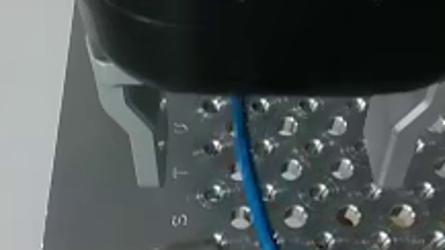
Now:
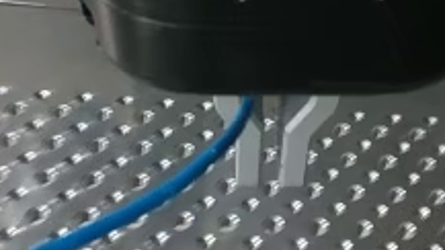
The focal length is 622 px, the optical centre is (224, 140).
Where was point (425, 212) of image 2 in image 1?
out of view
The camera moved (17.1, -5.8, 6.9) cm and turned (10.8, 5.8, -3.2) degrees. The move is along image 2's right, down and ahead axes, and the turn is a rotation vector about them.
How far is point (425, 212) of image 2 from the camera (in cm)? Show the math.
In image 1: out of view, so can't triangulate
Depth ≈ 28.4 cm
